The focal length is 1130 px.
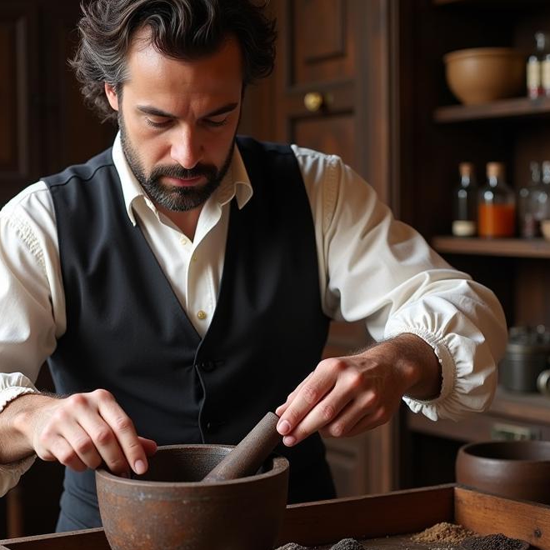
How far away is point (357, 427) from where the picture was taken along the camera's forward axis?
152 centimetres

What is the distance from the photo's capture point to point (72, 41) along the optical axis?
4.05m

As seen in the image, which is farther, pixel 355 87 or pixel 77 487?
pixel 355 87

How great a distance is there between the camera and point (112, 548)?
4.39 ft

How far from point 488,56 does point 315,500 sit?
71.5 inches

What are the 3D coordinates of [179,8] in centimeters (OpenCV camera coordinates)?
(-15, -41, 176)

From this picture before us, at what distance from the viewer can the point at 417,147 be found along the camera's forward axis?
141 inches

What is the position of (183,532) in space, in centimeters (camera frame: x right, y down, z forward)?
(-10, 28, 123)

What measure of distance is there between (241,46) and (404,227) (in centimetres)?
51

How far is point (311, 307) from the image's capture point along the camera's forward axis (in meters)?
2.10

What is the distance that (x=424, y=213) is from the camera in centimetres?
360

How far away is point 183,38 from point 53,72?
2.49m

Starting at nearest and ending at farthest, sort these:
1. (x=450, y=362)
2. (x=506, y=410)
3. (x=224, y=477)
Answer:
(x=224, y=477), (x=450, y=362), (x=506, y=410)

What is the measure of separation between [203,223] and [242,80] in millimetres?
272

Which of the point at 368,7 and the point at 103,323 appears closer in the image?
the point at 103,323

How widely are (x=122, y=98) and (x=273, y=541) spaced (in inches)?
34.4

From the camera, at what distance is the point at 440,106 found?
365cm

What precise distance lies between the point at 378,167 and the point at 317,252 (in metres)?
1.53

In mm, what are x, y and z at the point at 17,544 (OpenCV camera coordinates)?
(-322, 336, 1395)

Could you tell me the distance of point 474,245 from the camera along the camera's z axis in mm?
3447

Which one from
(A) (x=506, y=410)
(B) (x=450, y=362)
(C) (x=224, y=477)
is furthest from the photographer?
(A) (x=506, y=410)

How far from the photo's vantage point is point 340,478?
3.80 meters

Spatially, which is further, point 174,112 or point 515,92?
point 515,92
